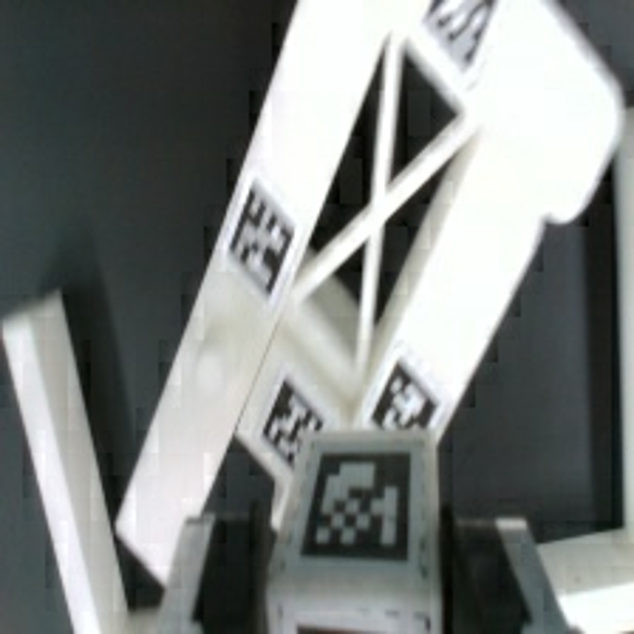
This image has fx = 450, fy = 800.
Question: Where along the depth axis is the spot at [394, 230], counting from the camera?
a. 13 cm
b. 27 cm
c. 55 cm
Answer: b

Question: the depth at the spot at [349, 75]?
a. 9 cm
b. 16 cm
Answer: b

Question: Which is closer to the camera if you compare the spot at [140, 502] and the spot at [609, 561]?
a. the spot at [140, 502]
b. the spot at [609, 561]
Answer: a

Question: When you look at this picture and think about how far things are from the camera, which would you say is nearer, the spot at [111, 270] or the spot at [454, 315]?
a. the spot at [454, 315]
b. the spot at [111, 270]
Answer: a

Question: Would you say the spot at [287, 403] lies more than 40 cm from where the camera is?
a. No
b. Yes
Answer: a

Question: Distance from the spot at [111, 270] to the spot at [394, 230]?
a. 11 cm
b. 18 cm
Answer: b

